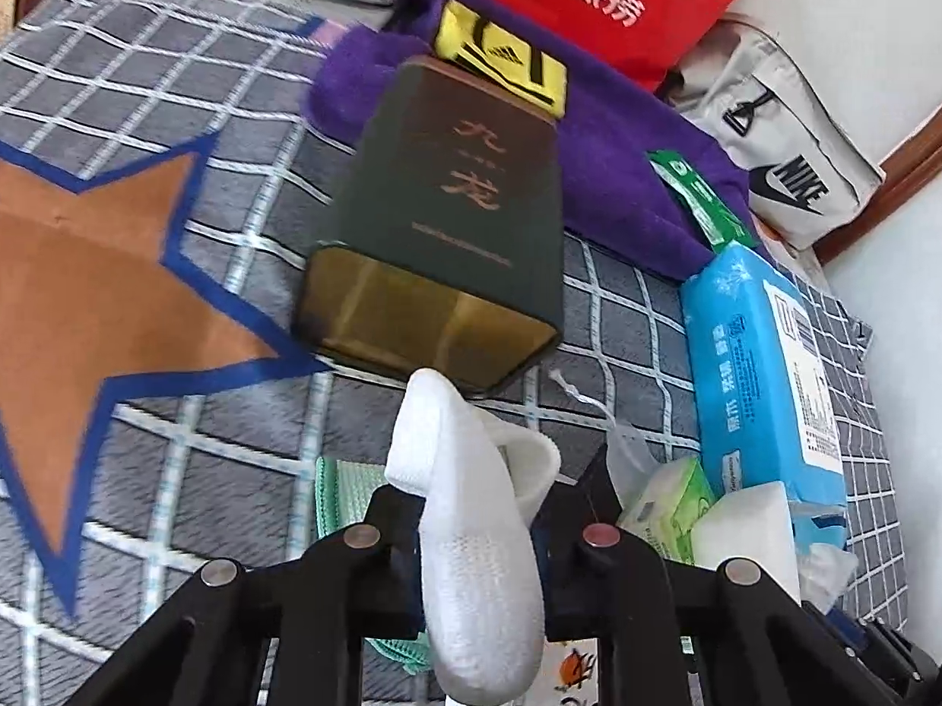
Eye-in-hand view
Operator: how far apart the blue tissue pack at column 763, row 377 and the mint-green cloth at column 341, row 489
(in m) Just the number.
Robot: 0.203
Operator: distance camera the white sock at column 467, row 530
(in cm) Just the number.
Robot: 6.9
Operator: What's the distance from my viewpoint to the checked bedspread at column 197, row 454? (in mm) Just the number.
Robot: 124
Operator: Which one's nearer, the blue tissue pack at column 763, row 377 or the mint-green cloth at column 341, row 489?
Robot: mint-green cloth
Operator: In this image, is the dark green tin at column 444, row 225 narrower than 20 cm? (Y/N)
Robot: Y
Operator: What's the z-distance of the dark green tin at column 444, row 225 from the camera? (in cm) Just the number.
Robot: 13.3
